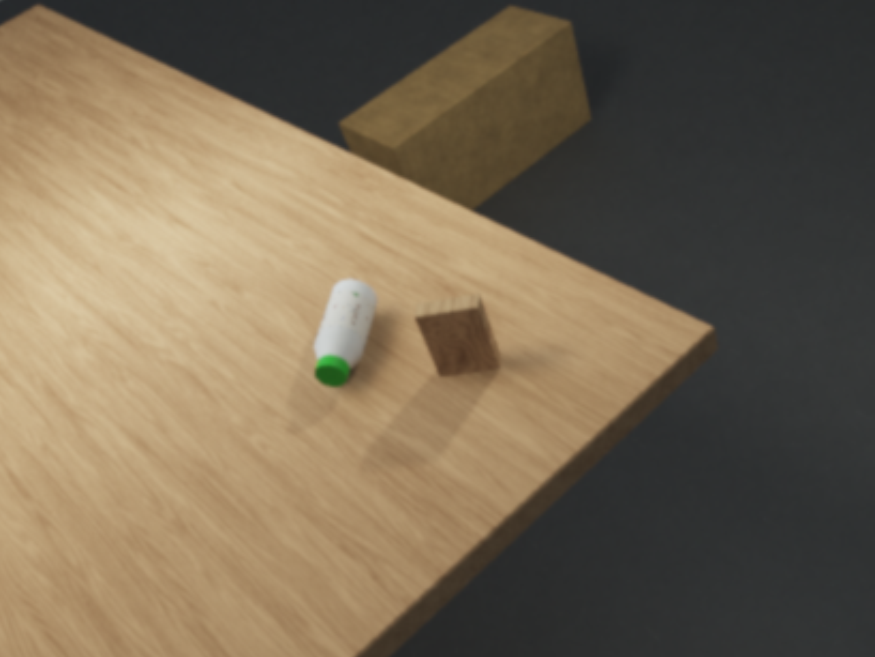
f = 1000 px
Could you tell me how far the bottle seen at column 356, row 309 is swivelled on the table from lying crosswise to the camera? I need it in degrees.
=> 80 degrees
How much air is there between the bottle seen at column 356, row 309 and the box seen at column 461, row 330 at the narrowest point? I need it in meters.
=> 0.074 m
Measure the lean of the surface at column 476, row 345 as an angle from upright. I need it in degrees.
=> 0 degrees
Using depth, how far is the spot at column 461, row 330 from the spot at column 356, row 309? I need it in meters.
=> 0.132 m
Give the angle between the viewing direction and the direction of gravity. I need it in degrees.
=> 50 degrees
